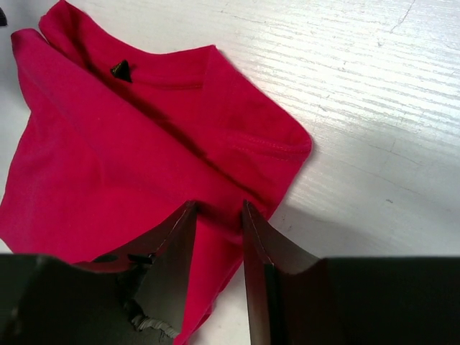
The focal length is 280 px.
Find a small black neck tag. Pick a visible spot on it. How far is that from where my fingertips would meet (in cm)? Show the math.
Where the fingertips would meet: at (218, 208), depth ≈ 14.9 cm
Small black neck tag: at (120, 71), depth ≈ 20.1 cm
Ahead = object depth - fingertip depth = 20.1 - 14.9 = 5.2 cm
Right of the fingertips ≈ -7.3 cm
Down from the fingertips ≈ -9.2 cm
Distance = √(ahead² + right² + down²) = √(5.2² + (-7.3)² + (-9.2)²) = 12.8 cm
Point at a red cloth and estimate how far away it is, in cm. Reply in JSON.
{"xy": [113, 151], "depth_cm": 18.2}
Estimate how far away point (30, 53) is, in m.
0.198
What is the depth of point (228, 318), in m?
0.204
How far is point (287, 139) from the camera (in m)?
0.159
